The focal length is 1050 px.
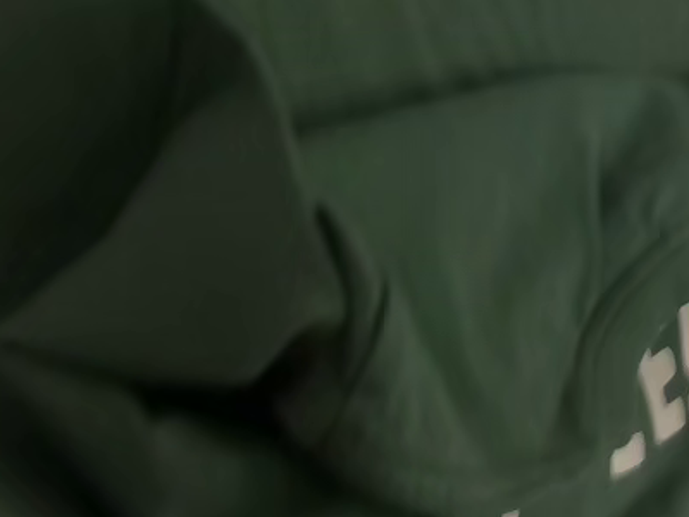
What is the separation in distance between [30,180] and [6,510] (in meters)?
0.068

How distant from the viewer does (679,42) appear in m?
0.481

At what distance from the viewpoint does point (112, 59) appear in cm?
24.8

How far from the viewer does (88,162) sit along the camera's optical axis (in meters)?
0.237

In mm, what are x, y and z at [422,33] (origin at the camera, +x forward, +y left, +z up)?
(338, -25, 71)

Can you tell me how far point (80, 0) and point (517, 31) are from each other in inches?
7.31

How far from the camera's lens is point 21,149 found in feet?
0.737

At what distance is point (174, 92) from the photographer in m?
0.259

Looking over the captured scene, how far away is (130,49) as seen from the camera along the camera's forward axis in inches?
9.91

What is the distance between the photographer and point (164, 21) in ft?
0.858

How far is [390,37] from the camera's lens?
325 mm

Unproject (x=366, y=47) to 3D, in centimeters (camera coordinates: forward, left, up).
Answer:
(31.6, -0.6, 6.2)

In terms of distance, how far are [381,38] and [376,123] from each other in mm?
28

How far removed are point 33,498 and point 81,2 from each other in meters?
0.111

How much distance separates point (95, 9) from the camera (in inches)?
9.71

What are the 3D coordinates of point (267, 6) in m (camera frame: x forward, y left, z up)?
(0.288, 0.020, 0.067)

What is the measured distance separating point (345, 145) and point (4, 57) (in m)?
0.102
